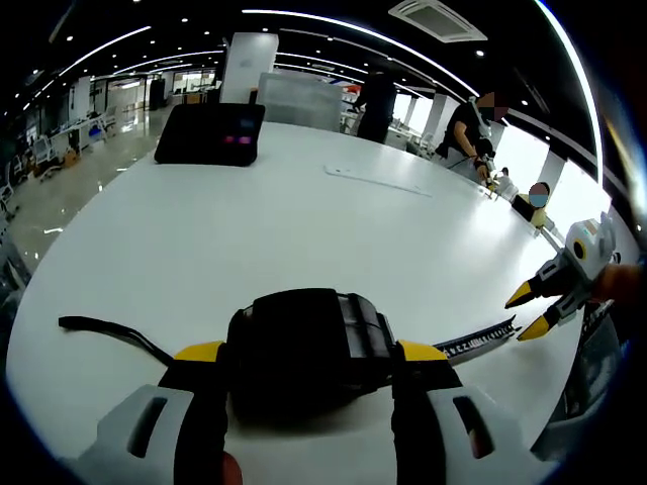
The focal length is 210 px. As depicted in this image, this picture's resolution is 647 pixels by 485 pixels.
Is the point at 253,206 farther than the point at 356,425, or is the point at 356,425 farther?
the point at 253,206

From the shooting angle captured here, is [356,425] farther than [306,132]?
No

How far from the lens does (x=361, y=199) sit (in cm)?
38.4

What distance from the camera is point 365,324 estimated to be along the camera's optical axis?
0.266 feet

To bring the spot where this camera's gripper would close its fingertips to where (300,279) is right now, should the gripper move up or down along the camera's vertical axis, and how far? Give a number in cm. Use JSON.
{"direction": "up", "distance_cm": 2.4}

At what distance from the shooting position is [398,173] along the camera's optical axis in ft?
2.022

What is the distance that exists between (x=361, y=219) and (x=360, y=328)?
0.260m

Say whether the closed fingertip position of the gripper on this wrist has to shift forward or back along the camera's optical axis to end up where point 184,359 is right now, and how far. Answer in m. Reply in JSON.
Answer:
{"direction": "back", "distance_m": 0.039}

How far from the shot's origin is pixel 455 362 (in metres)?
0.152

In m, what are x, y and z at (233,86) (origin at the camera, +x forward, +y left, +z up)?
(3.936, 2.111, 3.945)

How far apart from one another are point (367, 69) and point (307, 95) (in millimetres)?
5291

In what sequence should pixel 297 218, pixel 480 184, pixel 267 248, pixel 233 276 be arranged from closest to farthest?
1. pixel 233 276
2. pixel 267 248
3. pixel 297 218
4. pixel 480 184

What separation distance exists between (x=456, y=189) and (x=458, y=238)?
50.4cm

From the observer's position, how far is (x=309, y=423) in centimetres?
10.6

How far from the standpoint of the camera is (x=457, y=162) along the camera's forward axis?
3.833 ft

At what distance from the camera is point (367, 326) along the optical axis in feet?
0.265

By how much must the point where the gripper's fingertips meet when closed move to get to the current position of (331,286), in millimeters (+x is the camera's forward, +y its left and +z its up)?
(94, -10, 17)

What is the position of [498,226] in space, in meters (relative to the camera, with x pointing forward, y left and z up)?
(0.549, -0.635, 0.063)

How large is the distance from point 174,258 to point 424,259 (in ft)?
1.042

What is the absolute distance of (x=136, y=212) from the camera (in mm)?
225

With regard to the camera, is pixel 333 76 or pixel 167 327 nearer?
pixel 167 327

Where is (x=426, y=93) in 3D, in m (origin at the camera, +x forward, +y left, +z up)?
(4.630, -3.266, 4.564)

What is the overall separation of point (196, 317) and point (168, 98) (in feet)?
20.147

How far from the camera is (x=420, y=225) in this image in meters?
0.361

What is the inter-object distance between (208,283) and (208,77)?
244.26 inches

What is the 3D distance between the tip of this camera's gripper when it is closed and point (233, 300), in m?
0.096

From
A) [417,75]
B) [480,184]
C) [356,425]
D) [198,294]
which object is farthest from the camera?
[417,75]
